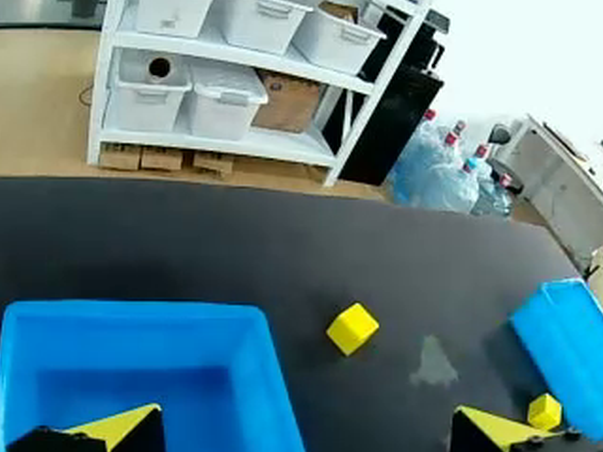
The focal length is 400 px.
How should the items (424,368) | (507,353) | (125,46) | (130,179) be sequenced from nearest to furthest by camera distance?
(424,368)
(130,179)
(507,353)
(125,46)

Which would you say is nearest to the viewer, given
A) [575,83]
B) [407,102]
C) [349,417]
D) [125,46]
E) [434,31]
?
[349,417]

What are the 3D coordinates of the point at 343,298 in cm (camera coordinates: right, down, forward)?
(4.3, 7.4, 39.8)

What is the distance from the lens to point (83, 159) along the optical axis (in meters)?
1.45

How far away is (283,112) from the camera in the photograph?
1.72 m

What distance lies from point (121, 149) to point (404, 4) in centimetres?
125.3

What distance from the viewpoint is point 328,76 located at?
1.50 m

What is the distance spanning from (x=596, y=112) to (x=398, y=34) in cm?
263.0

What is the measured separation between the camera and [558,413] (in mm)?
349

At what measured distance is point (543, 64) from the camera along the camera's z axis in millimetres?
2398

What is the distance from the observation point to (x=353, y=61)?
4.937 feet

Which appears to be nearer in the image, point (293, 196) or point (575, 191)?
point (293, 196)

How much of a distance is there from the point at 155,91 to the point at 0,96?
1037mm

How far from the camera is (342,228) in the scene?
484mm

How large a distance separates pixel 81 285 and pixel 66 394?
10.0 cm

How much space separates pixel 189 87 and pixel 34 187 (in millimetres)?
1135

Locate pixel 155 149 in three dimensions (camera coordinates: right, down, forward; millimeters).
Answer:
(-600, -325, 1547)

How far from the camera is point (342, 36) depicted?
1.41m

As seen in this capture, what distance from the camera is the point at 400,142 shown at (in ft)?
6.32

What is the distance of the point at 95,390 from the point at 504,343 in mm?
465

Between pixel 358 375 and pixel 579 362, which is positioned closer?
pixel 358 375

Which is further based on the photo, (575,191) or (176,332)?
(575,191)

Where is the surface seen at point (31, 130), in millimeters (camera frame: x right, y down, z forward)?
(-1203, -460, 1446)
